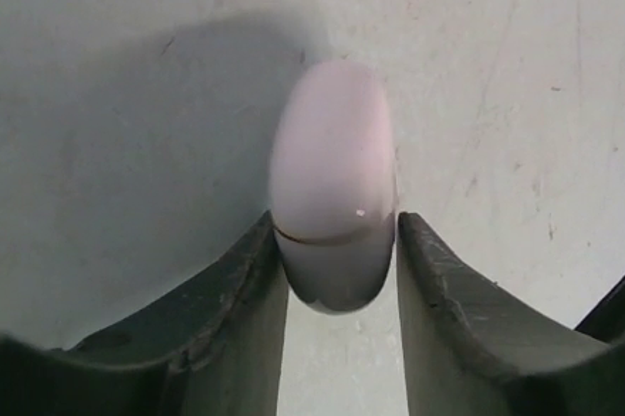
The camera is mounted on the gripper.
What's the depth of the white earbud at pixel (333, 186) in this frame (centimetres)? About 11.4 cm.
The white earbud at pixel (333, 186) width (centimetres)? About 2.5 cm.
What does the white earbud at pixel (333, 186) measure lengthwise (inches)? About 2.1 in.
